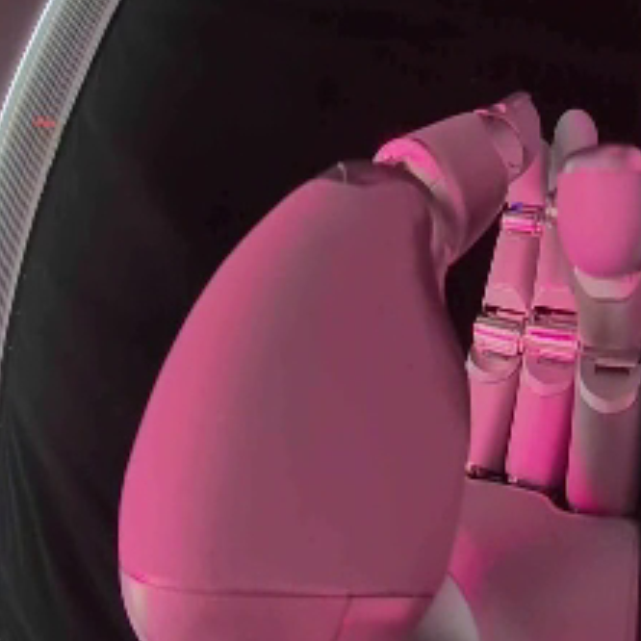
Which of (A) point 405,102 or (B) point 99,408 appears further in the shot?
(B) point 99,408

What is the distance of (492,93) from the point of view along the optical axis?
55.7 cm

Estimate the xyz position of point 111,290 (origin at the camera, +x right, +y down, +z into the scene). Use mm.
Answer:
(-494, -43, 885)

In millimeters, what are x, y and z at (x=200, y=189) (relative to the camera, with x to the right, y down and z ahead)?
(-253, -207, 793)

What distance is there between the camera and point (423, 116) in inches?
23.72

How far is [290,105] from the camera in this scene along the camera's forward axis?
719 millimetres

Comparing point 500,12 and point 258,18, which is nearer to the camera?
point 500,12

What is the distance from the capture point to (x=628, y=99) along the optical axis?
45.9 cm

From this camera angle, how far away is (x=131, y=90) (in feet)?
3.124

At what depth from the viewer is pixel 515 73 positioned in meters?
0.544

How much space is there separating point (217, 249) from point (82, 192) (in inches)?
21.39

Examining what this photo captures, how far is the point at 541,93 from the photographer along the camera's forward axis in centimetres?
52.3

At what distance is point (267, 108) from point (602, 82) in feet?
2.058

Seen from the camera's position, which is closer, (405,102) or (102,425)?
(405,102)

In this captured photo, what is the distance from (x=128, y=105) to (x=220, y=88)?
0.331 meters

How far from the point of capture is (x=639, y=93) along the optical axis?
0.449m

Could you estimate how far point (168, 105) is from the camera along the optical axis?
34.32 inches

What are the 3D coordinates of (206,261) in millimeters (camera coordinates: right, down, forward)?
(-225, -87, 768)

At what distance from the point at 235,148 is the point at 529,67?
57.1 centimetres

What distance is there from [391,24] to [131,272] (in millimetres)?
692
